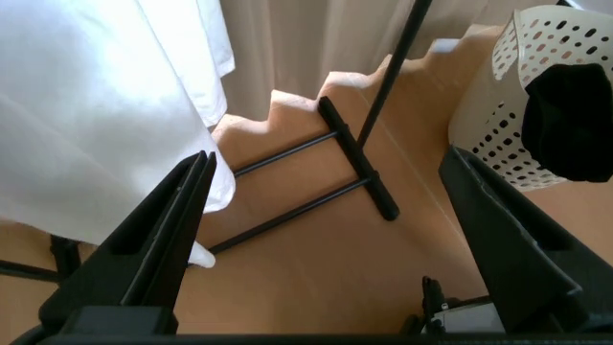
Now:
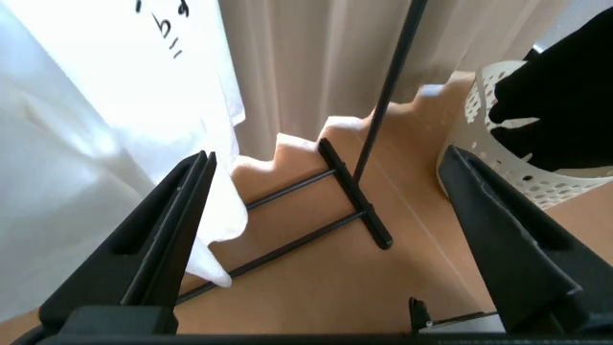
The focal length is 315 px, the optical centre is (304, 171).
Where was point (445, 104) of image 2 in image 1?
[460, 62]
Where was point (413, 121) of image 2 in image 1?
[423, 79]
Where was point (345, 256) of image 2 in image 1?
[346, 228]
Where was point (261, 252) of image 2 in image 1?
[253, 223]
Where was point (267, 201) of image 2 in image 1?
[259, 167]
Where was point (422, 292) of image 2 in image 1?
[434, 269]
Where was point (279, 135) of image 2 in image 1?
[274, 92]
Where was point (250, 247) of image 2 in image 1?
[240, 217]
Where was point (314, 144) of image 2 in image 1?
[313, 103]
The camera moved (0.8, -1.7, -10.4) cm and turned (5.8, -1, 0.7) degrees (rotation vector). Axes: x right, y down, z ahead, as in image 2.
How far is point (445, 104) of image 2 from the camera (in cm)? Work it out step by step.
Match in image 1: (460, 62)
Lens distortion: small
Without the rotation = (460, 62) rotated by (-5.8, 1, -0.7) degrees = (461, 94)
Parallax in x = 461 - 445 = 16 px
Pixels from centre = 461 - 304 = 157 px
Depth = (focal length * move right - pixels from centre * move ahead) / parallax = (315 * 0.8 - 157 * (-10.4)) / 16 = (252 - (-1632.8)) / 16 = 1884.8 / 16 = 117.8 cm
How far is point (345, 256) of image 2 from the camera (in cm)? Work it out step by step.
Match in image 1: (346, 228)
Lens distortion: small
Without the rotation = (346, 228) rotated by (-5.8, 1, -0.7) degrees = (354, 261)
Parallax in x = 354 - 345 = 9 px, too small to triangulate
Estimated depth ≈ 88.6 cm
